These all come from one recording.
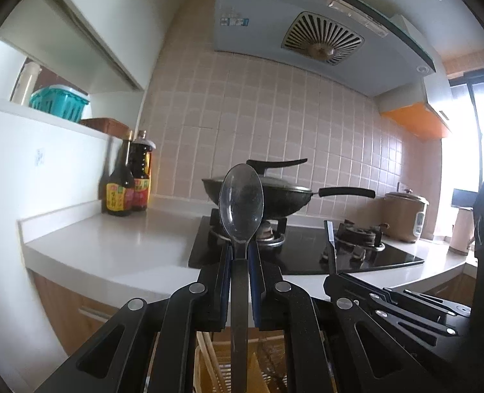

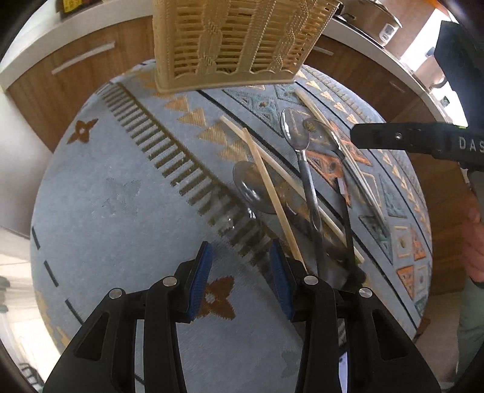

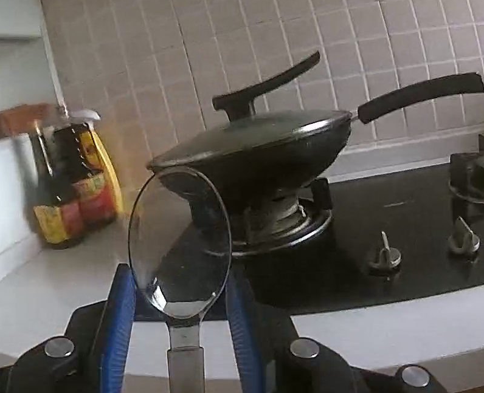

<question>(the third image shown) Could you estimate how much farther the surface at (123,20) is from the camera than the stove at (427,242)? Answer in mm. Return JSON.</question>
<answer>{"value_mm": 362}</answer>
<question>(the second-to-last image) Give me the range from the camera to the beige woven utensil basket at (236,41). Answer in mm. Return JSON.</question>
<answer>{"value_mm": 129}</answer>
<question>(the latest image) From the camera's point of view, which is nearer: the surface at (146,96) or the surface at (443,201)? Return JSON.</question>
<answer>{"value": "surface at (443,201)"}</answer>
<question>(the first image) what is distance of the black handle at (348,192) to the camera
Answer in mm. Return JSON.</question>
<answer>{"value_mm": 490}</answer>
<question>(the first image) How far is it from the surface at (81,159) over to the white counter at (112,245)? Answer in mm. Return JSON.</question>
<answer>{"value_mm": 269}</answer>
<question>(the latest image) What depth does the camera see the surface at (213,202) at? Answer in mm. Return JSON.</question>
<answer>{"value_mm": 144}</answer>
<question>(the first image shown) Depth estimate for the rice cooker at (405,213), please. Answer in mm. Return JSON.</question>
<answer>{"value_mm": 726}</answer>
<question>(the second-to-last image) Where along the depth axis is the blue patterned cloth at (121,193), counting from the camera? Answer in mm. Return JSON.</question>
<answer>{"value_mm": 124}</answer>
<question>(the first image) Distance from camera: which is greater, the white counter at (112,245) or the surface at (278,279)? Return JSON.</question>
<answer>{"value": "white counter at (112,245)"}</answer>
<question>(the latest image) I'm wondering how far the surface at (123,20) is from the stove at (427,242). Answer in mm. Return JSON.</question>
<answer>{"value_mm": 775}</answer>
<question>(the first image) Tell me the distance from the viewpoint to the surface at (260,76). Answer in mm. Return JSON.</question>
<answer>{"value_mm": 776}</answer>
